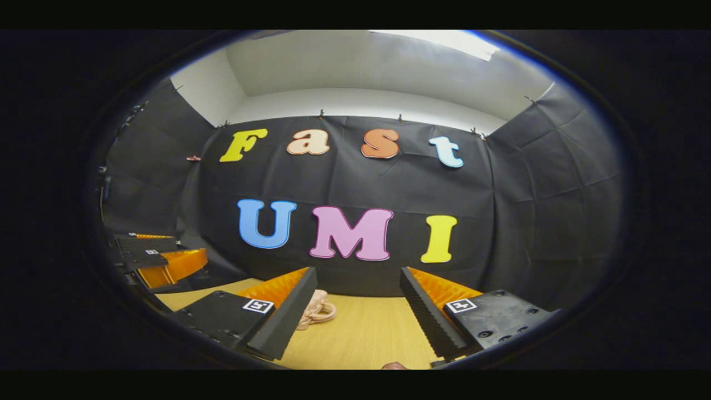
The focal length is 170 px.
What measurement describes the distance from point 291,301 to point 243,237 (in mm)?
829

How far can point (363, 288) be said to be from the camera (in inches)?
27.27

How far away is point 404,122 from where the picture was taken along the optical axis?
791 millimetres

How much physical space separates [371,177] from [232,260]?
0.918 meters

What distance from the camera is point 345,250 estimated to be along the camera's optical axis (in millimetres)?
701

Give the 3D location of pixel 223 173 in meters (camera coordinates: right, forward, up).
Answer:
(-0.779, 0.703, 0.268)

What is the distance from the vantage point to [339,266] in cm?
70.4

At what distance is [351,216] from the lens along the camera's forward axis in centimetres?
72.0

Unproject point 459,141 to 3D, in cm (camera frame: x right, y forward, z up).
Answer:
(62.0, 75.9, 48.5)

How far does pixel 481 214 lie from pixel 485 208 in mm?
57

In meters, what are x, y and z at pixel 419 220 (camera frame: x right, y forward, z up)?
(0.283, 0.713, -0.035)

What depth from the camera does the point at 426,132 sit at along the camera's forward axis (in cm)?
77.9

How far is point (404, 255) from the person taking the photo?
70.3 cm

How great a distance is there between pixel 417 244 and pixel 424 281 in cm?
64.3

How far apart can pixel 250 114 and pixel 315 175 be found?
3.176 ft

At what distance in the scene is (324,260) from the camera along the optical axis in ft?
2.319

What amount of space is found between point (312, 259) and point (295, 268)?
0.103 m

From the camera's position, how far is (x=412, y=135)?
775 mm
